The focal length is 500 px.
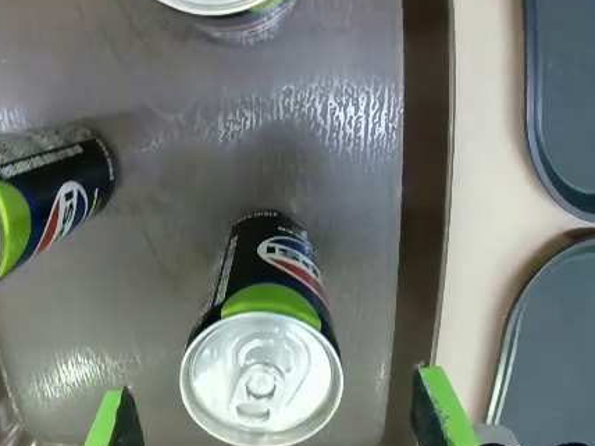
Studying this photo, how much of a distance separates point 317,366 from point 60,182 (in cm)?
11.8

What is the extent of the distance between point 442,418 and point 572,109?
0.206 m

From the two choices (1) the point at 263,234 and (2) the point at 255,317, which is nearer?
(2) the point at 255,317

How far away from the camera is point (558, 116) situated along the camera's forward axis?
0.819 ft

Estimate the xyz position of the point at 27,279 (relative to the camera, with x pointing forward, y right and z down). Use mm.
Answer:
(266, -159, 33)

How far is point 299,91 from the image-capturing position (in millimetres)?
242

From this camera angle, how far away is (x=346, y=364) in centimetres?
28.6

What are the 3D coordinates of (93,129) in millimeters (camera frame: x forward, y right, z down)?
(243, -104, -49)

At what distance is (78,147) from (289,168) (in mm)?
103

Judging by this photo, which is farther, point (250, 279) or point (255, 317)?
point (250, 279)

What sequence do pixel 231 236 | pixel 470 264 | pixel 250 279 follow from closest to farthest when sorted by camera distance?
pixel 250 279
pixel 231 236
pixel 470 264

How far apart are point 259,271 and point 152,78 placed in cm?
12.3

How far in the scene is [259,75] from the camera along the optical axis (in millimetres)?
239

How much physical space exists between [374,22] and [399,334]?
0.169 meters

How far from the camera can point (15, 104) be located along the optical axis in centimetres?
23.7

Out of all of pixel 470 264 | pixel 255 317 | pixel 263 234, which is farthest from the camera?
pixel 470 264

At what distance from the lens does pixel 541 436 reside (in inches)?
12.27

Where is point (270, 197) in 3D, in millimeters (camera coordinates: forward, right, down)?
(256, -14, -13)

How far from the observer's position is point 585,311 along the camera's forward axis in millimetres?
285

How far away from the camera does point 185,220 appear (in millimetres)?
258

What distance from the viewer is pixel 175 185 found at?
25.3cm

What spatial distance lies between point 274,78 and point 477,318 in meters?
0.178

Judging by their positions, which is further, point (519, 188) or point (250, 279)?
point (519, 188)
